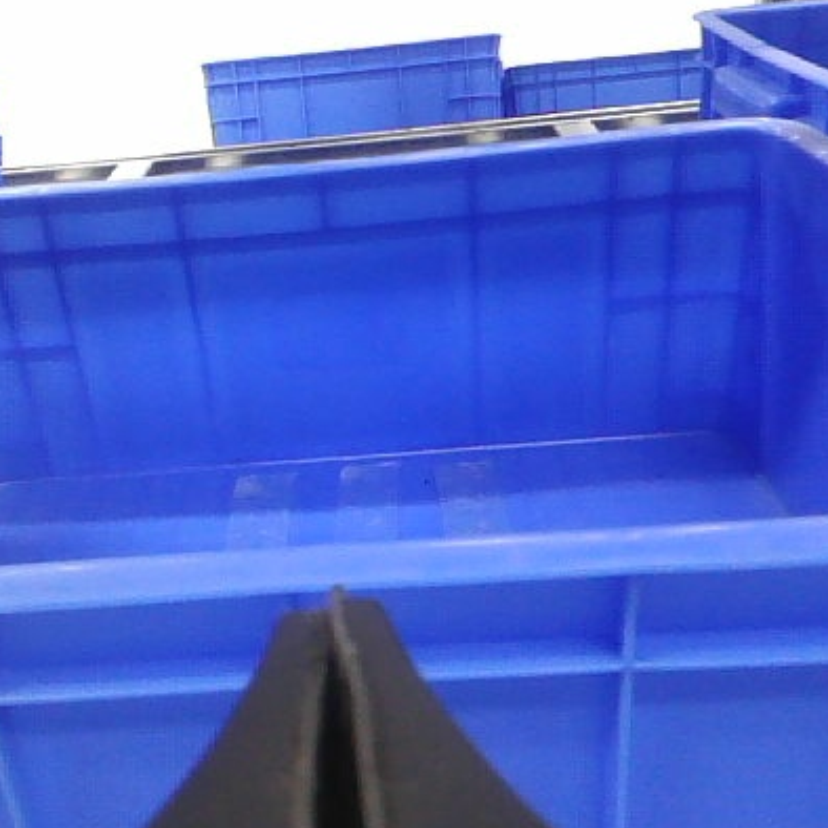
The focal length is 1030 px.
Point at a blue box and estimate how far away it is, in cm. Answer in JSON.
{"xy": [637, 78], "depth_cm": 167.9}
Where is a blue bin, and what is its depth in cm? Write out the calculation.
Pixel: (446, 78)
Opposite edges: (210, 105), (500, 76)
Apparent size = √((500 − 210)² + (105 − 76)²) = 291 px
Real size ≈ 40.2 cm
Distance from the camera = focal length × real size ÷ apparent size = 1030 × 40.2 ÷ 291 = 142.3 cm
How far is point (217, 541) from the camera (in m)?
0.493
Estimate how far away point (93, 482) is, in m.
0.546
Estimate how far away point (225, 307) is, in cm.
50.6
